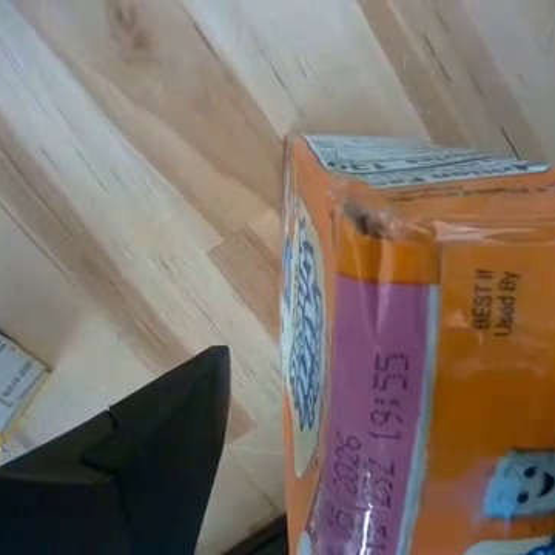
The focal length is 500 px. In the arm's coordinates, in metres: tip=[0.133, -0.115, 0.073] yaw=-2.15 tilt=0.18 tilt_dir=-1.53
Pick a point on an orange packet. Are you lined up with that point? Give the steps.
Orange packet: pixel (461, 339)
Spot straight below the gripper: (357, 369)
Error right in the picture: about 0.000 m
Error up in the picture: about 0.025 m
Picture right, in the arm's axes = (cos(yaw), sin(yaw)) = (cos(-2.15), sin(-2.15)) = (-0.547, -0.837)
Picture up, in the arm's axes = (-sin(yaw), cos(yaw)) = (0.837, -0.547)
Move = error right * picture right + error up * picture up = 0.000 * (-0.547, -0.837) + 0.025 * (0.837, -0.547) = (0.021, -0.014) m
New position = tip + move = (0.133, -0.115) + (0.021, -0.014) = (0.154, -0.129) m
Distance to move = sqrt(0.021^2 + (-0.014)^2) = 0.025 m
Lined up (within 0.02 m)? 0.025 >= 0.02, so no
